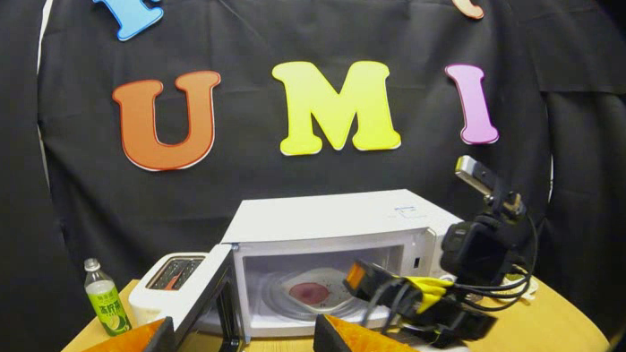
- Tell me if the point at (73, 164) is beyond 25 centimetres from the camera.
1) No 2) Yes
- 2) Yes
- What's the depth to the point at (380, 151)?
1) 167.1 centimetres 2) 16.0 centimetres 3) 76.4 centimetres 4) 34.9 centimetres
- 3) 76.4 centimetres
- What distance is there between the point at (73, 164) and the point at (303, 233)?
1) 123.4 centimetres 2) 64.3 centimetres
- 2) 64.3 centimetres
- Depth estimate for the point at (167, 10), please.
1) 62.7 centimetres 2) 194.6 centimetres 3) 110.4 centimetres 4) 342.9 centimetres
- 1) 62.7 centimetres
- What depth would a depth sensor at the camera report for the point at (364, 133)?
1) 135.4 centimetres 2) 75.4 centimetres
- 2) 75.4 centimetres
